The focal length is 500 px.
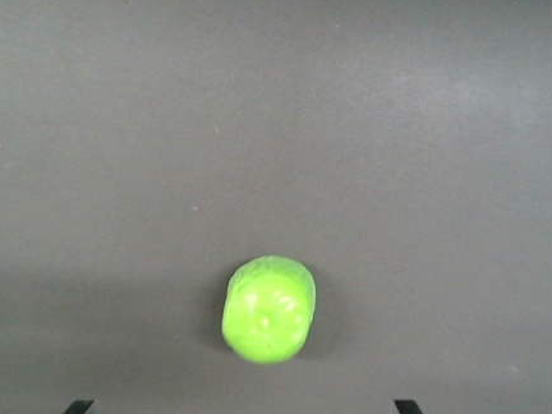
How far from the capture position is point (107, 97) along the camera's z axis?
0.387 meters

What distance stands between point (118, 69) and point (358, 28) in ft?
0.608

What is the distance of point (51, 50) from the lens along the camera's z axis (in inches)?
15.13

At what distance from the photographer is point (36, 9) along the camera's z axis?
38.2 centimetres

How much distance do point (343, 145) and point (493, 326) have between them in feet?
0.635

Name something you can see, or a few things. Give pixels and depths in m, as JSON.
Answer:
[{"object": "apple", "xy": [267, 309], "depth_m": 0.329}]

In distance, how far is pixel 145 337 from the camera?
1.318ft

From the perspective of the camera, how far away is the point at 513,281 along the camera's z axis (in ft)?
1.304

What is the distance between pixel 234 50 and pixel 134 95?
3.31 inches

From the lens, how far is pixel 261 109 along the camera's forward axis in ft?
1.271

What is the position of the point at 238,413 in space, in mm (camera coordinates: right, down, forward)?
(-32, 175, 407)

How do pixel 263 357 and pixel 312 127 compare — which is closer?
pixel 263 357

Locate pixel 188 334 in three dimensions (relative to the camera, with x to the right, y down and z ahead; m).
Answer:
(-0.072, 0.105, 0.402)

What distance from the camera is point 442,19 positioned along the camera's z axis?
1.255 feet

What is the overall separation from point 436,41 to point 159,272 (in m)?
0.280

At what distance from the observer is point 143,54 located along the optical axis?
38.4cm
